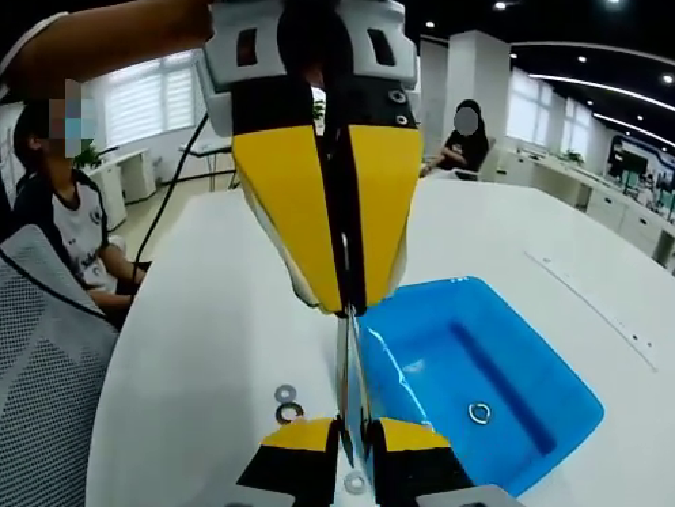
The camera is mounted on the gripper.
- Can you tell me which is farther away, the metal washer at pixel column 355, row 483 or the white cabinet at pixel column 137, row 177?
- the white cabinet
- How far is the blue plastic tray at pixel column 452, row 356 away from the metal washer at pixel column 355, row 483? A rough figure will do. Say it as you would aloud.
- thirteen centimetres
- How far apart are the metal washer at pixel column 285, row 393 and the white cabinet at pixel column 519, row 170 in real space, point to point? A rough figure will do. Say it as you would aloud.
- three hundred thirty-three centimetres
